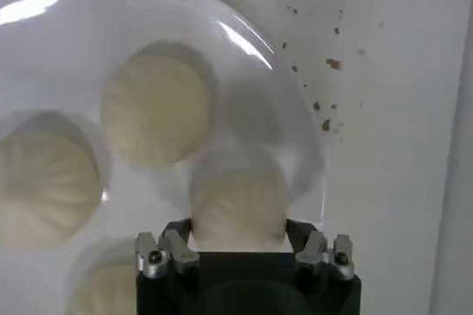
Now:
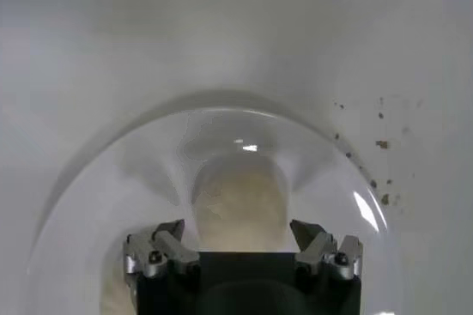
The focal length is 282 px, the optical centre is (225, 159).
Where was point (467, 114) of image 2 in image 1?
[428, 47]
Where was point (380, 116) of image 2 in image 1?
[336, 31]
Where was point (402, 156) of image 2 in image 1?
[352, 81]
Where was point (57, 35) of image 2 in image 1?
out of view
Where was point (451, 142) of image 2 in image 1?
[405, 74]
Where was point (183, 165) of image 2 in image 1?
[95, 45]
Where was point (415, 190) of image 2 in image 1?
[359, 119]
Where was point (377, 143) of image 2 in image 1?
[327, 61]
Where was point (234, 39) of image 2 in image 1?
out of view
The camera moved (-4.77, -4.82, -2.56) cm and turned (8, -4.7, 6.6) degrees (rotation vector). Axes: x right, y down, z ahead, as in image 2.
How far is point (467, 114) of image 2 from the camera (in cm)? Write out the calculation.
Match in image 1: (428, 47)
Lens distortion: small
With the camera's turn undone = (428, 47) rotated by (-8, 4.7, -6.6) degrees = (441, 61)
Parallax in y = 61 − 114 = -53 px
Pixels from centre = 61 − 159 = -98 px
Depth = (focal length × move down − pixels from centre × move ahead) ÷ parallax = (282 × (-4.82) − (-98) × (-2.56)) ÷ (-53) = (-1359.24 − 250.88) ÷ (-53) = -1610.12 ÷ (-53) = 30.4 cm
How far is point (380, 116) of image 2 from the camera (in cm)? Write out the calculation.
Match in image 1: (336, 31)
Lens distortion: small
With the camera's turn undone = (336, 31) rotated by (-8, 4.7, -6.6) degrees = (343, 60)
Parallax in y = 60 − 116 = -56 px
Pixels from centre = 60 − 159 = -99 px
Depth = (focal length × move down − pixels from centre × move ahead) ÷ parallax = (282 × (-4.82) − (-99) × (-2.56)) ÷ (-56) = (-1359.24 − 253.44) ÷ (-56) = -1612.68 ÷ (-56) = 28.8 cm
